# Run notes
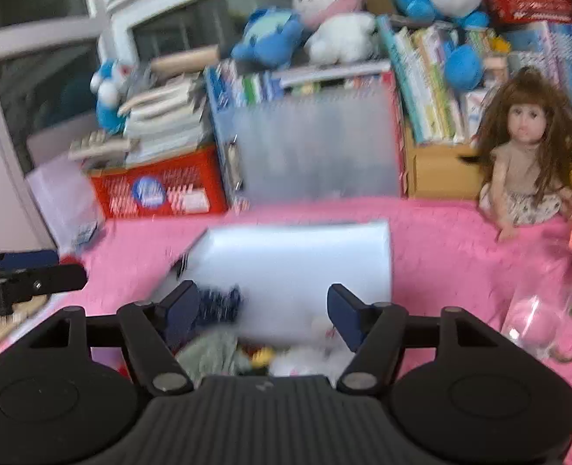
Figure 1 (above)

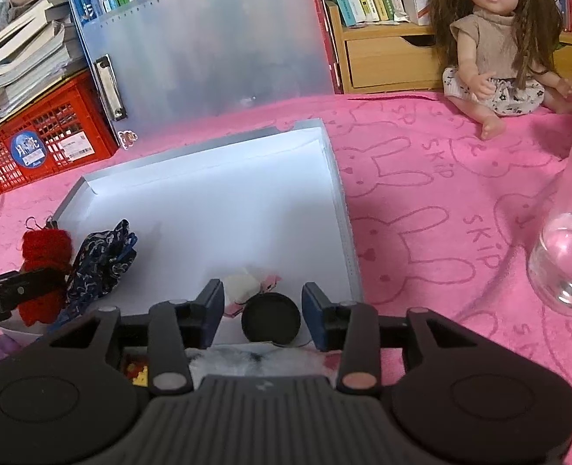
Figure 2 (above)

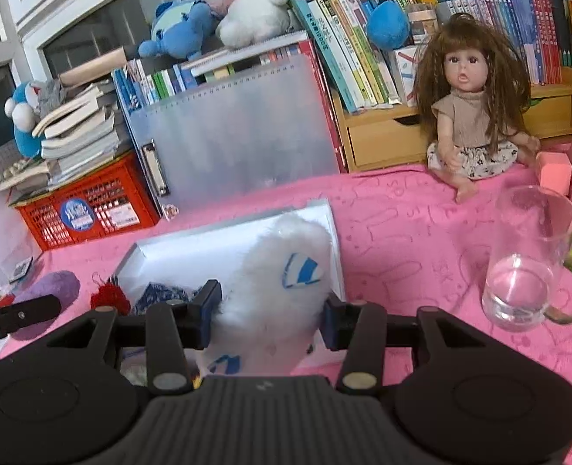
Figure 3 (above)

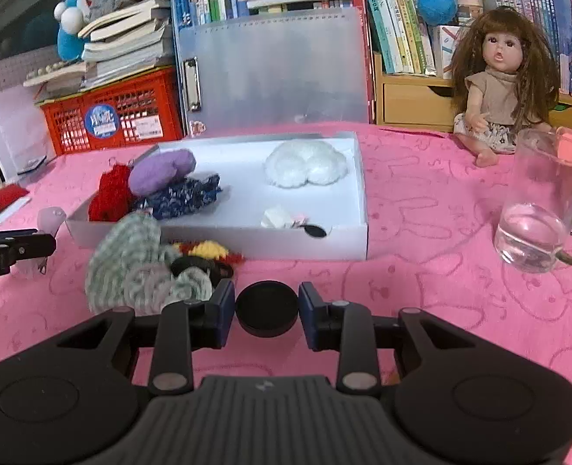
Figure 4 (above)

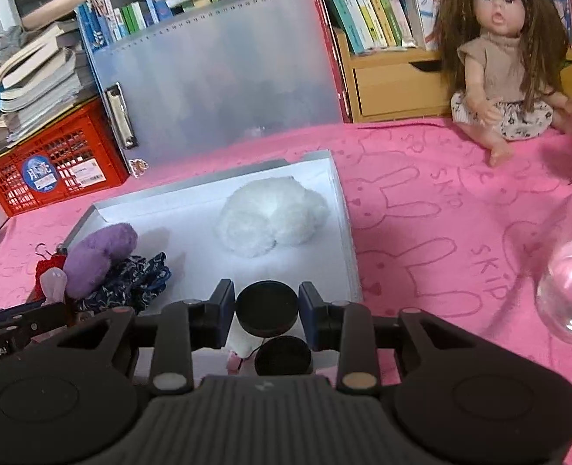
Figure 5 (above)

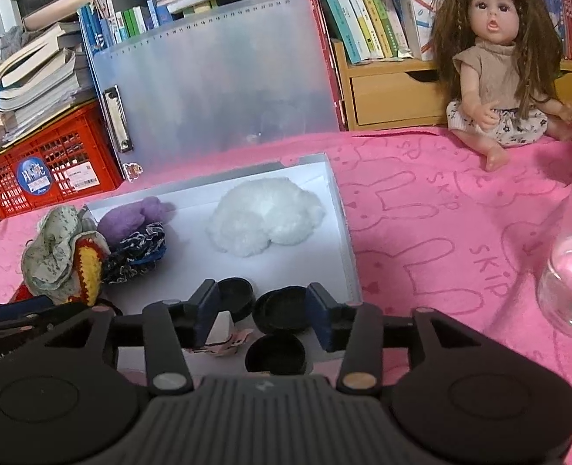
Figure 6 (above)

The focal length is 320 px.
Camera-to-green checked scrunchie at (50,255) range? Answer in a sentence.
I'd say 21.3 cm.
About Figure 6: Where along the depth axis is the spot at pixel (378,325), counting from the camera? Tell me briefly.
8.5 cm.
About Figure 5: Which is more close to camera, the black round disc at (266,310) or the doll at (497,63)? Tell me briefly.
Closer: the black round disc
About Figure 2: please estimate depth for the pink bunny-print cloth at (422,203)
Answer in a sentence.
It's about 24.9 cm away.
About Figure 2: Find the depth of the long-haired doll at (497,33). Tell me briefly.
Approximately 26.7 cm.
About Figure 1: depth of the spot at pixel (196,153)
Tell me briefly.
60.5 cm from the camera.
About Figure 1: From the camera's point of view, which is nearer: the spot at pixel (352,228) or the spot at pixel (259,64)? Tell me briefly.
The spot at pixel (352,228).
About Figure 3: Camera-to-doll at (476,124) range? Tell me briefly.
About 39.2 cm from the camera.
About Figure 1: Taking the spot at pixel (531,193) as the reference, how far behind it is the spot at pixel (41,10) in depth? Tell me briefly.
By about 11.9 cm.
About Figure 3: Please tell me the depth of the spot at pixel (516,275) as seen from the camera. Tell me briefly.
Around 23.2 cm.
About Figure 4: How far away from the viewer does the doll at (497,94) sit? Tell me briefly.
Roughly 37.8 cm from the viewpoint.
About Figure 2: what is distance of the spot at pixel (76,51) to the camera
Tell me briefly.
Approximately 35.1 cm.
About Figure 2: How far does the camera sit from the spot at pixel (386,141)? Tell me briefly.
Roughly 31.9 cm from the viewpoint.
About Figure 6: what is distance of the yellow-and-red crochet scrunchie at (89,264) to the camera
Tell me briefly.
Estimated at 21.5 cm.
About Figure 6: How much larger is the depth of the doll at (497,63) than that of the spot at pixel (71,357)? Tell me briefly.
Around 23.0 cm, I think.
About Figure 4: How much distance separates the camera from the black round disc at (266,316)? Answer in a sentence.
That's 14.2 cm.
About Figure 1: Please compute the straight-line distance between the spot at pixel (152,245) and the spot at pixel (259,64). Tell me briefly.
41.9 cm or so.
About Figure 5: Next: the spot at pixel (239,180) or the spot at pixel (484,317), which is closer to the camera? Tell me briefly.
the spot at pixel (484,317)
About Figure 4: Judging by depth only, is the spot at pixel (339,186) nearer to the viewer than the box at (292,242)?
nope
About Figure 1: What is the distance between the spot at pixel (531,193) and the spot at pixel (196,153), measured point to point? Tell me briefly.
Roughly 60.8 cm in a straight line.
